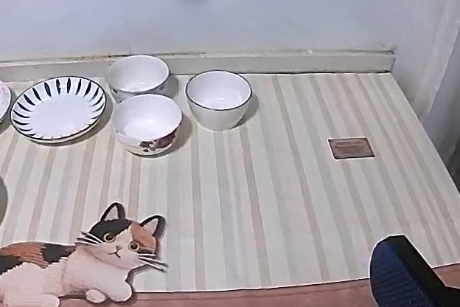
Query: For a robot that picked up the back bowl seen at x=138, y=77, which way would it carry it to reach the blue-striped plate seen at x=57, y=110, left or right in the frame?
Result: left
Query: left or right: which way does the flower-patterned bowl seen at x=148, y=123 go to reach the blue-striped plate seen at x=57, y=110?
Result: left
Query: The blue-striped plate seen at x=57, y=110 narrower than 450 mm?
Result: yes
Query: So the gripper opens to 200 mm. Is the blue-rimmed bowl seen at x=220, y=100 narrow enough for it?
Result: yes
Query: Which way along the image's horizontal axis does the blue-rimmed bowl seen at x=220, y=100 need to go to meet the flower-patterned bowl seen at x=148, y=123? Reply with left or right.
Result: left
